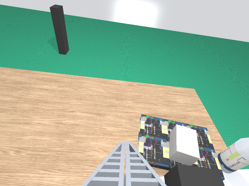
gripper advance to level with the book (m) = 0.237
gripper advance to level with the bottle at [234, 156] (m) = 0.189
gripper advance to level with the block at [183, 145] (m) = 0.190
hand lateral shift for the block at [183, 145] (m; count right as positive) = 0.132
